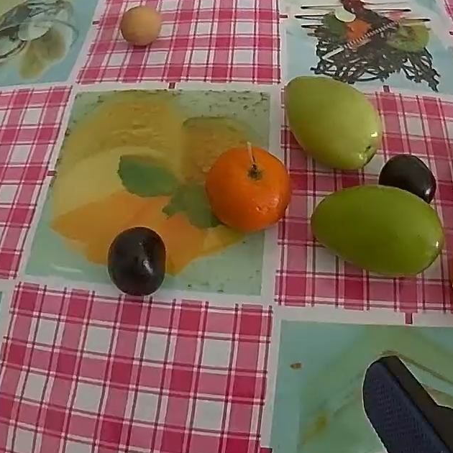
Question: If someone viewed this photo upside down, would the orange at (246, 182) look higher than the dark round plum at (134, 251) to them?
Answer: No.

Question: Measuring horizontal pixel position from the image's left edge, is the dark round plum nearer to that edge than the orange at (246, 182)?
Answer: Yes.

Question: Would moving the gripper rightward in the image take it from the orange at (246, 182) toward the dark round plum?
Answer: No.

Question: Pulling a blind down over this picture from the top, which disappears first: the dark round plum or the orange at (246, 182)?
Answer: The orange.

